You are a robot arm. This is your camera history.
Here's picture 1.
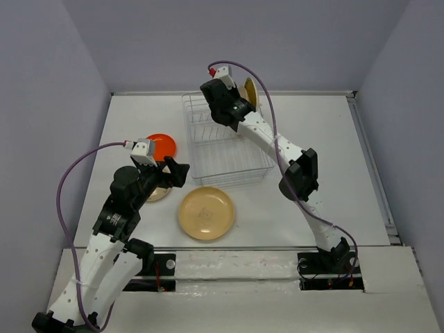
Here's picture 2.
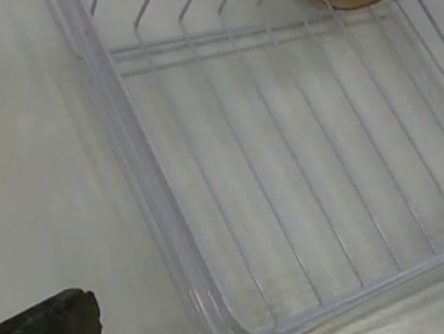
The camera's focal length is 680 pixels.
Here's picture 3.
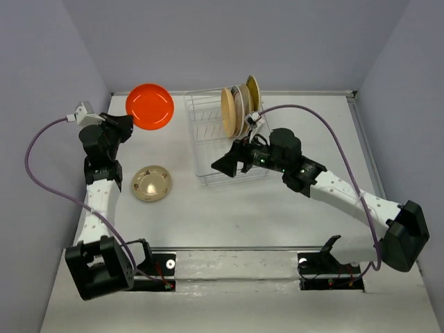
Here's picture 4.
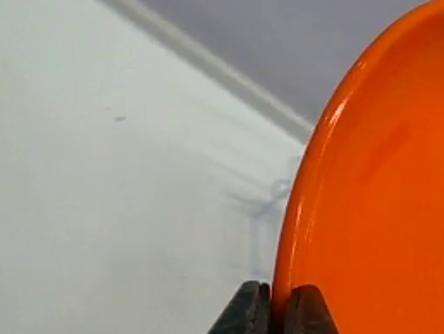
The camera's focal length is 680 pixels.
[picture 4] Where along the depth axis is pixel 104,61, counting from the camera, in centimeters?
54.2 cm
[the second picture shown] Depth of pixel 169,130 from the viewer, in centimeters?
43.3 cm
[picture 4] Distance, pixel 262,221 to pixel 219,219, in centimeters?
4.7 cm
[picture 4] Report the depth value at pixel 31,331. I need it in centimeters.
39.7 cm
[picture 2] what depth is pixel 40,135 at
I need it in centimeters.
41.0 cm
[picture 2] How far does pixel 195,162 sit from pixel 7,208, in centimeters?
11.1 cm
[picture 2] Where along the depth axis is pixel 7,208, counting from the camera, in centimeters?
38.3 cm
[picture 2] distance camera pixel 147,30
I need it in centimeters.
46.6 cm
